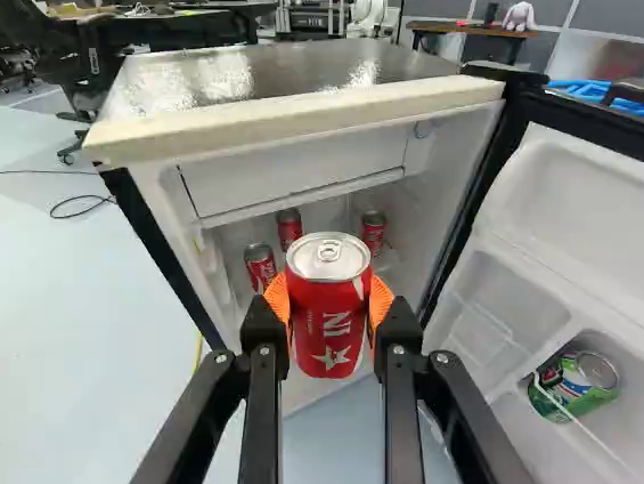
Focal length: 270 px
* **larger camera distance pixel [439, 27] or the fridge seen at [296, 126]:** Pixel [439, 27]
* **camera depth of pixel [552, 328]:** 0.33 m
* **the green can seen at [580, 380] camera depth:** 0.32 m
